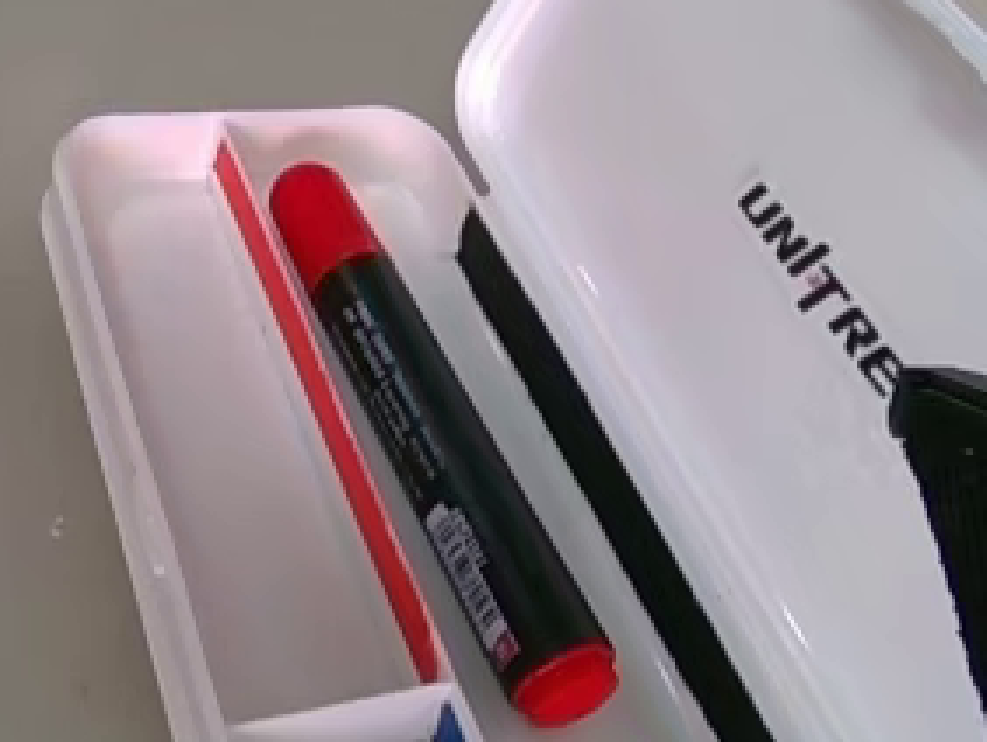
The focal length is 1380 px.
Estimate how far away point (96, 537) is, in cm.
23.9
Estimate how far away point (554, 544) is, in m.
0.246
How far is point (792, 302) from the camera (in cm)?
23.1
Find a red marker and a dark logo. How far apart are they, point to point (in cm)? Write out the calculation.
Red marker: at (547, 652), depth: about 21.2 cm
Dark logo: at (806, 260), depth: about 22.9 cm
Difference in the image plane: about 7.7 cm
Depth difference = 22.9 - 21.2 = 1.7 cm
Distance = sqrt(difference in the image plane^2 + depth difference^2) = sqrt(7.7^2 + 1.7^2) = 7.9 cm
